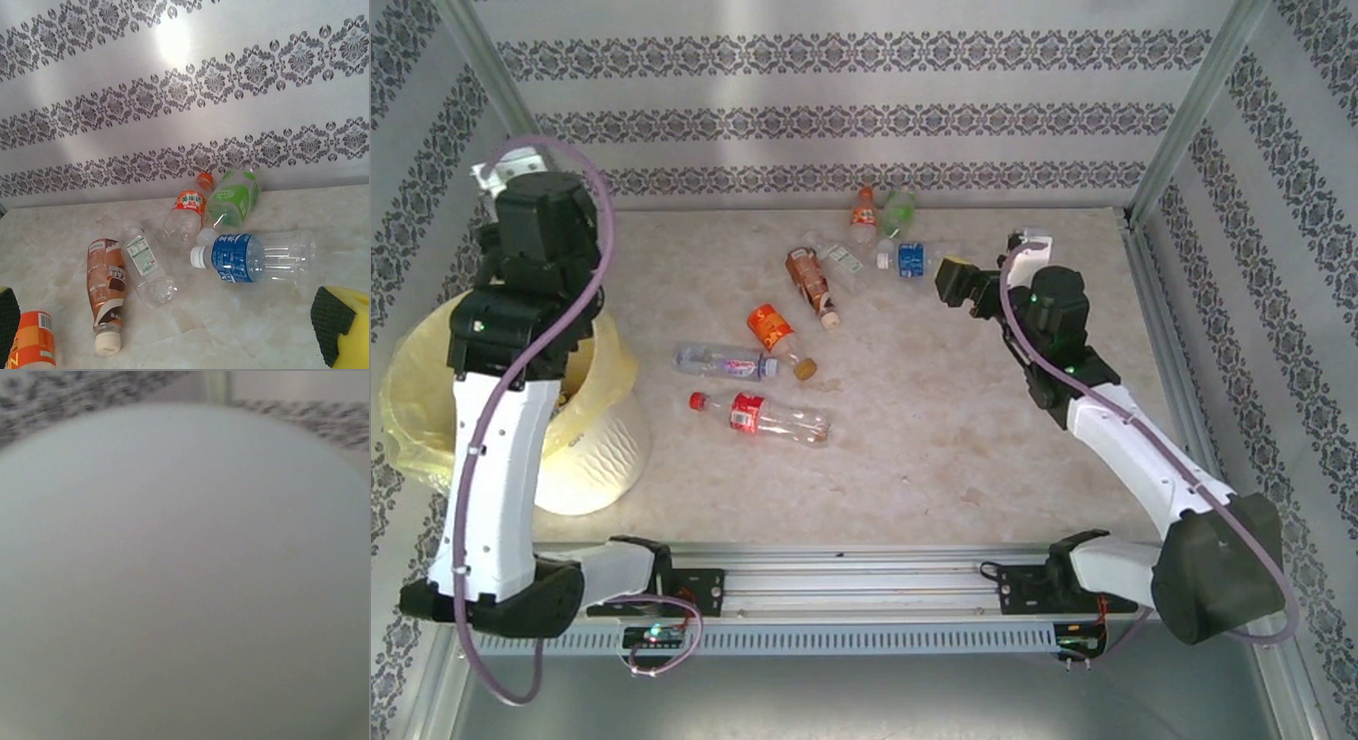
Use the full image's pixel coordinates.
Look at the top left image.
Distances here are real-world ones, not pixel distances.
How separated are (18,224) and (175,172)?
43.7 centimetres

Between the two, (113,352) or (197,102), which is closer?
(113,352)

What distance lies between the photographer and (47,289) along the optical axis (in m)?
0.52

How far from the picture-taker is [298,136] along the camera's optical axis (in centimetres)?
47.6

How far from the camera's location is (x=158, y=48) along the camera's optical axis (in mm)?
439

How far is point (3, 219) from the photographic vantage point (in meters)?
0.78

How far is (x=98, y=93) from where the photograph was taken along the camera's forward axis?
51.3 cm

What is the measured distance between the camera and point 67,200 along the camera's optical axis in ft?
2.38

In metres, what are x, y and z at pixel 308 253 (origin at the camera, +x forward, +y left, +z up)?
(0.342, -0.137, -0.076)

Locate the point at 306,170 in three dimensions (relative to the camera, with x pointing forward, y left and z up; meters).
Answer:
(0.510, -0.201, 0.023)

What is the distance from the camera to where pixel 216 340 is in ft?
1.18

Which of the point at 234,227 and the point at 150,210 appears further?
the point at 150,210

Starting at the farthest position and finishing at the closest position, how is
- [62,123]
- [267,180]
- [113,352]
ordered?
[62,123] → [267,180] → [113,352]

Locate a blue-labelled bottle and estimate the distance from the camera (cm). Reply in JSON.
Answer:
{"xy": [249, 257], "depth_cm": 37.0}

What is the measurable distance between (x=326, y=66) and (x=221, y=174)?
0.24m

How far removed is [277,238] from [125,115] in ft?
1.07

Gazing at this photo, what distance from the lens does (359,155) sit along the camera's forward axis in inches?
18.57

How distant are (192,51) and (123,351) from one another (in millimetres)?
419
